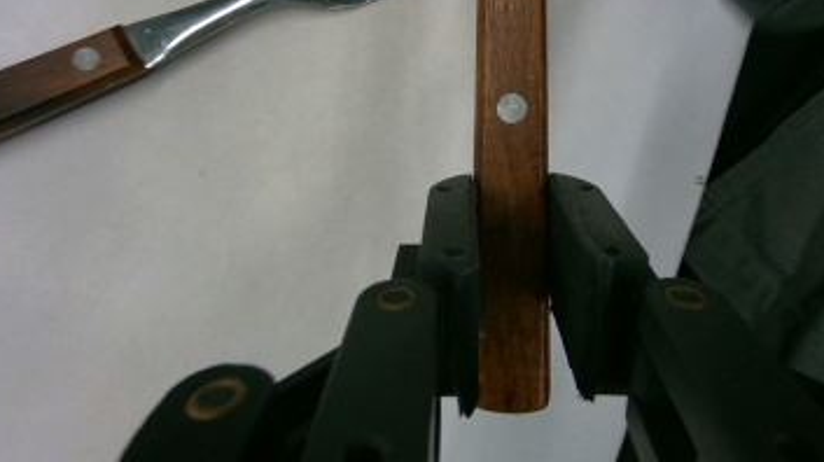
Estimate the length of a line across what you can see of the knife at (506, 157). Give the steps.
Real span ~ 1.3 cm
Opposite edges: (475, 157), (547, 157)
Apparent span = 547 - 475 = 72 px
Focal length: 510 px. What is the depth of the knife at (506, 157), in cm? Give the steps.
Depth = focal length * real span / apparent span = 510 * 1.3 / 72 = 9.2 cm
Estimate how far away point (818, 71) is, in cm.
23.2
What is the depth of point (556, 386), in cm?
15.6
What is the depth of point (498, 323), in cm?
8.8
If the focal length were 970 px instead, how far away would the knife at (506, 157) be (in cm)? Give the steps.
Depth = focal length * real span / apparent span = 970 * 1.3 / 72 = 17.5 cm
